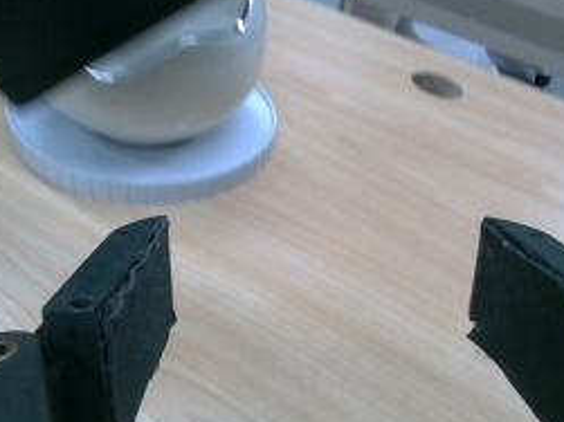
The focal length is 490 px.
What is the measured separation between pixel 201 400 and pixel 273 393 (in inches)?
1.14

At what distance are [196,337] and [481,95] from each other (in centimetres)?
36.5

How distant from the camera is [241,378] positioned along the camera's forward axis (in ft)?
0.658

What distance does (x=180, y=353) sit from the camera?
0.670ft

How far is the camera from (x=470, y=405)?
0.210 metres

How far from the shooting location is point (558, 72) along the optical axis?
127.0 centimetres

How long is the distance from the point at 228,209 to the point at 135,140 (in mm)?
63

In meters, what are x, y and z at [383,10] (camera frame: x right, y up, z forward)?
(0.290, 0.578, 1.408)

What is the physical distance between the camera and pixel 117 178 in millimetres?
260

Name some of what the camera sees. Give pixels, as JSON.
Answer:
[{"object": "wallet", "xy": [52, 3]}]

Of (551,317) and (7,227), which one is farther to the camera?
(7,227)

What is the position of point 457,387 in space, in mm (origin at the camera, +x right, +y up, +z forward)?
(78, -79, 216)

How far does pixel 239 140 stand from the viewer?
0.305m

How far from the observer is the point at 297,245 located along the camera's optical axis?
265 millimetres

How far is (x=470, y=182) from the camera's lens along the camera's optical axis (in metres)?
0.340

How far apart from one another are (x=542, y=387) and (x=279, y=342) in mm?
147

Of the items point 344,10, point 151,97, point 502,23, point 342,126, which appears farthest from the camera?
point 344,10

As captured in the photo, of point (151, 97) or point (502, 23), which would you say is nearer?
point (151, 97)
